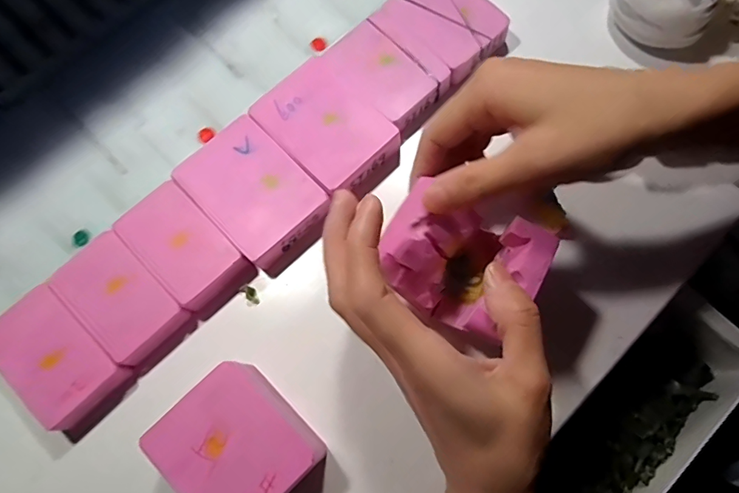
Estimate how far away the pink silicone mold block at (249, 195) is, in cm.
27.5
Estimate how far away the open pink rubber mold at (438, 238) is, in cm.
23.4
